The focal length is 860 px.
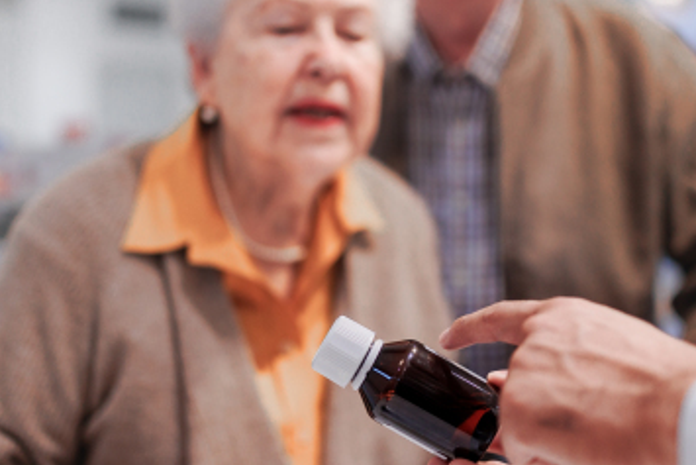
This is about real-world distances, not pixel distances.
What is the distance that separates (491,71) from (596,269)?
43cm

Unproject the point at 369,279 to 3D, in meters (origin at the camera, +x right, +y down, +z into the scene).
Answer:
(0.04, 0.08, 1.39)

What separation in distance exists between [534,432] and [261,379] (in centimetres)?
77

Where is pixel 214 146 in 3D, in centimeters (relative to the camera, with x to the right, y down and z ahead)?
(-21, -14, 140)

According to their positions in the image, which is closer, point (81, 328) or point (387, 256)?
point (81, 328)

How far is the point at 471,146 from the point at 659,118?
0.36 meters

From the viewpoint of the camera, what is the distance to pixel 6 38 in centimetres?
882

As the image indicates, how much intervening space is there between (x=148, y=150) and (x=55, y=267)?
28 centimetres

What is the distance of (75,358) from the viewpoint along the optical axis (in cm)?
118

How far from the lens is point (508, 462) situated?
65cm

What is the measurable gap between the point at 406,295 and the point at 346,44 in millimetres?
420

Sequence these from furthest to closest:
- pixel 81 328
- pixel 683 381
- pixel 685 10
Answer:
1. pixel 685 10
2. pixel 81 328
3. pixel 683 381

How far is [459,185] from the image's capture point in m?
1.70

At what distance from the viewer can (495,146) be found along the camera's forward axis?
65.7 inches

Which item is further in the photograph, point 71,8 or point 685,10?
point 71,8

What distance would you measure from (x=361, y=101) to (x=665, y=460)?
2.87ft

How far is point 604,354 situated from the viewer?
0.53m

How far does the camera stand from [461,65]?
168 cm

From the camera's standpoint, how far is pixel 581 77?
166 cm

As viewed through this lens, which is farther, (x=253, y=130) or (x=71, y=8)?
(x=71, y=8)

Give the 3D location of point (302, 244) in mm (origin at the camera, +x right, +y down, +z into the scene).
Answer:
(-71, 19, 1379)

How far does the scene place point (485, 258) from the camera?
1671 mm

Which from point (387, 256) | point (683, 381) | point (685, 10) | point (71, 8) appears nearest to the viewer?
point (683, 381)
